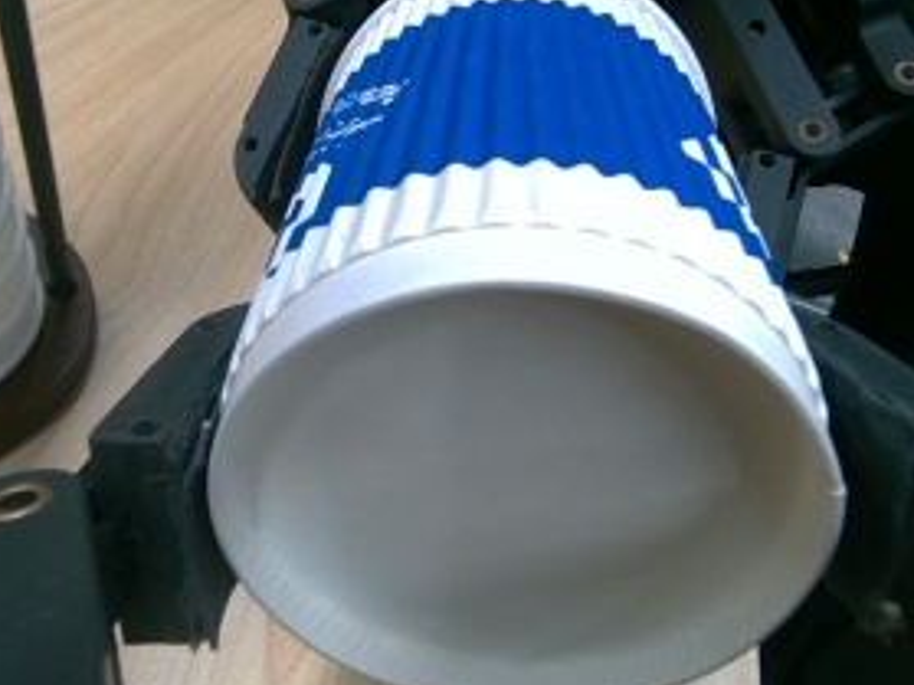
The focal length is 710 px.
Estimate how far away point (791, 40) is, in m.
0.132
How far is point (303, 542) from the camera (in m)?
0.073
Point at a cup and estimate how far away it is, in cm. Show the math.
Pixel: (525, 480)
Edge pixels: (210, 459), (765, 248)
Apparent size = sqrt((765 - 210)**2 + (459 - 248)**2) = 594 px
Actual size ~ 5.6 cm
Depth = focal length * actual size / apparent size = 710 * 5.6 / 594 = 6.7 cm
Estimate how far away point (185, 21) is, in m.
0.360
